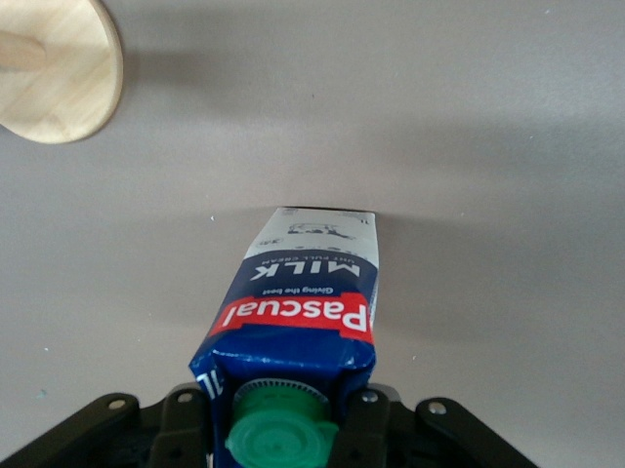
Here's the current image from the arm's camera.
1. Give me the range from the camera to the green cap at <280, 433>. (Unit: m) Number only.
0.113
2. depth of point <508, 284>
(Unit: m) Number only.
0.301
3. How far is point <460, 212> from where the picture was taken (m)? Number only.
0.287
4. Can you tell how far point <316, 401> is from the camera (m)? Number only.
0.118
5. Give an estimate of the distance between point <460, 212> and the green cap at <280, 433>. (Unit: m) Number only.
0.226
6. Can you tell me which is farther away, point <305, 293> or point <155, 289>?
point <155, 289>
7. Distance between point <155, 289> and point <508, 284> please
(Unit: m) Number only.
0.297
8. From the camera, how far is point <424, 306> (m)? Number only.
0.314
